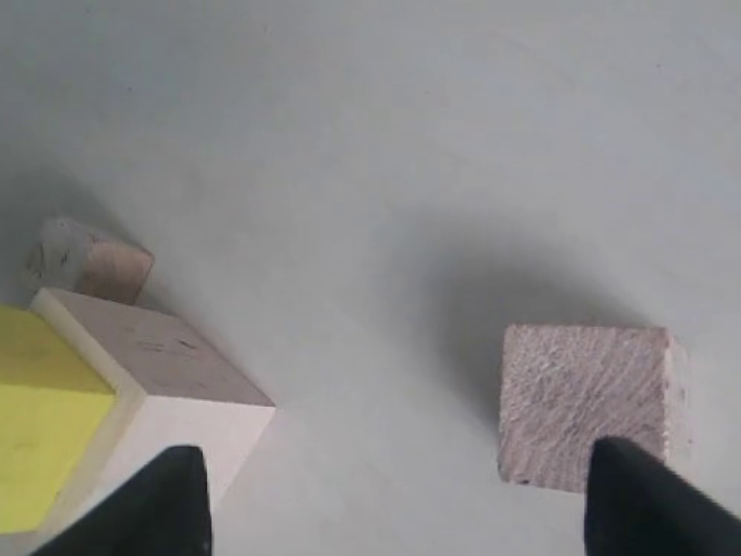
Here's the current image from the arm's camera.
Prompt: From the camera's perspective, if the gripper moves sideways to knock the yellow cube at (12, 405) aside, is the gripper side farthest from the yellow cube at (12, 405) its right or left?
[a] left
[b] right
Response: b

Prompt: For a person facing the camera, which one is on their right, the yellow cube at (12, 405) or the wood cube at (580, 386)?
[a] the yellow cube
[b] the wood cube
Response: a

